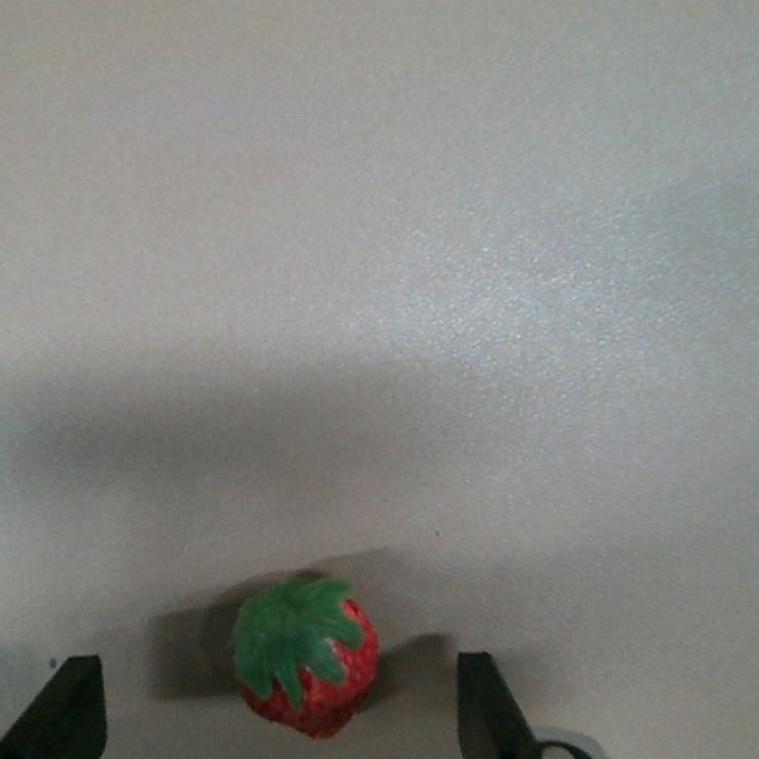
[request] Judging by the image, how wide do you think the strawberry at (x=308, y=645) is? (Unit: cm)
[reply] Just about 3.0 centimeters.
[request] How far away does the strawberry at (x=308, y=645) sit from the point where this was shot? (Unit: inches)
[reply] Close to 5.6 inches.
